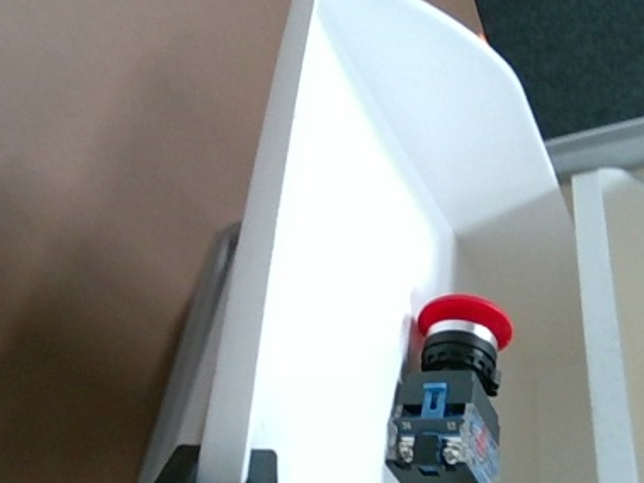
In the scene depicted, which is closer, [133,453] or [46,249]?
[46,249]

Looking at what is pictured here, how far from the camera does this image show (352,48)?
0.905 feet

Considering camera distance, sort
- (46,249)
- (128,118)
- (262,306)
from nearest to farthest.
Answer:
1. (262,306)
2. (46,249)
3. (128,118)

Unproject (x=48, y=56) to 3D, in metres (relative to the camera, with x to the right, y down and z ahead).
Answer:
(-0.138, -0.093, 0.323)

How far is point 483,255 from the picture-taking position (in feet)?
1.15

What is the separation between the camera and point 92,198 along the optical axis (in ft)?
1.09

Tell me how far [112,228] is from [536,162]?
0.21 meters

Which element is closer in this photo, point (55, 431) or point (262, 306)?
point (262, 306)

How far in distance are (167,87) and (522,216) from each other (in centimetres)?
22.3

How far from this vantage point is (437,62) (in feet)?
0.93

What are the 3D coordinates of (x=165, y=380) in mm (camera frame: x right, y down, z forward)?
(-86, 76, 355)

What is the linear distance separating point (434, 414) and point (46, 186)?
8.05 inches

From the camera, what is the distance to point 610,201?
12.77 inches

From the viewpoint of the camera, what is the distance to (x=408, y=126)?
1.003ft

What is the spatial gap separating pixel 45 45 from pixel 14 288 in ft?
0.42

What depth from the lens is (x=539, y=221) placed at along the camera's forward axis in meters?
0.33

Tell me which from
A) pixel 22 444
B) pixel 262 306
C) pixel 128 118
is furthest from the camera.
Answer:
pixel 128 118

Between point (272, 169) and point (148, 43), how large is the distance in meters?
0.25

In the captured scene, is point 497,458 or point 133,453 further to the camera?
point 133,453

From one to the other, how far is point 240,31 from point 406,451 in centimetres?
35.7

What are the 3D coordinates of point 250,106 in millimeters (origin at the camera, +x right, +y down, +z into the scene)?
(-54, -101, 492)

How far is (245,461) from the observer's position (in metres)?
0.14

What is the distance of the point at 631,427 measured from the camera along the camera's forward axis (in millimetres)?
243
